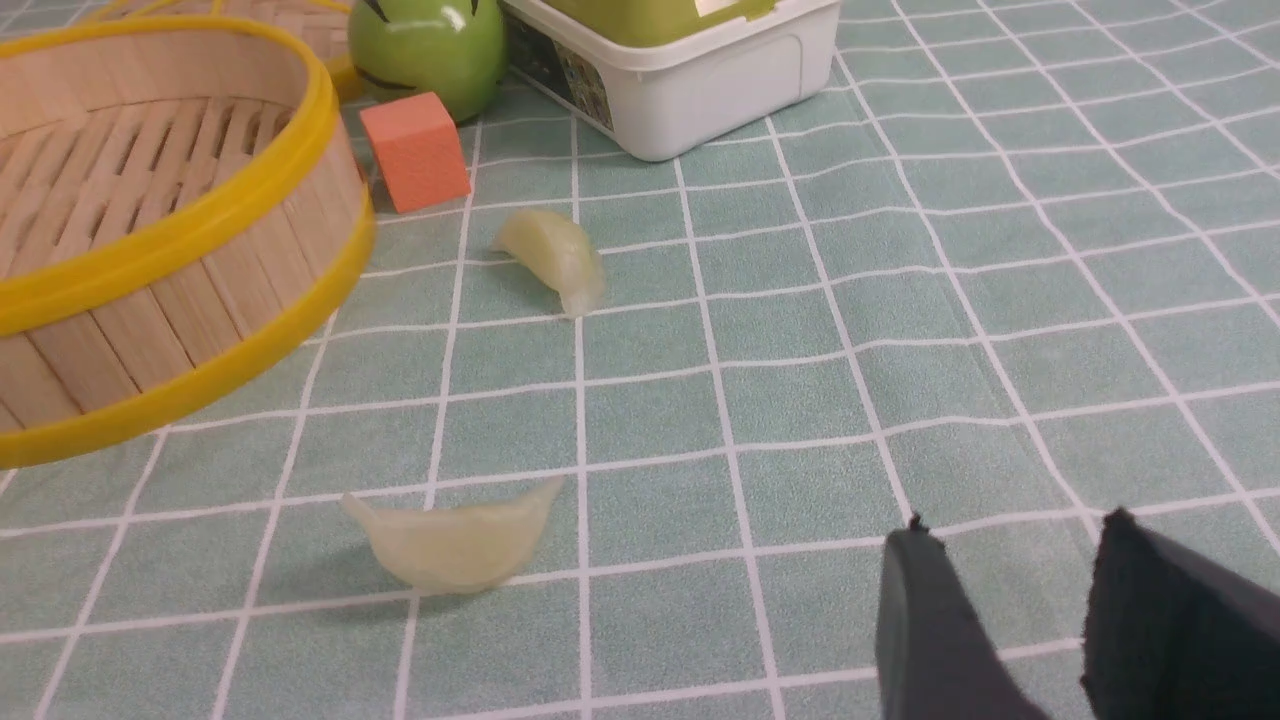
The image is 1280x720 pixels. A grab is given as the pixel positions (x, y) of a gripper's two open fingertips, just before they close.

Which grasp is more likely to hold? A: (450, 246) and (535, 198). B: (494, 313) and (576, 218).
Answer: B

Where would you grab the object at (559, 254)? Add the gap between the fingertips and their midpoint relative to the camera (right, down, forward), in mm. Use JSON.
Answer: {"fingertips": [[501, 284], [593, 235]], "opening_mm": 46, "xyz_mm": [-45, -48, 368]}

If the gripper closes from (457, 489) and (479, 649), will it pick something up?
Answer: Yes

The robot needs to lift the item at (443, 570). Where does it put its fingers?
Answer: [[463, 503], [482, 624]]

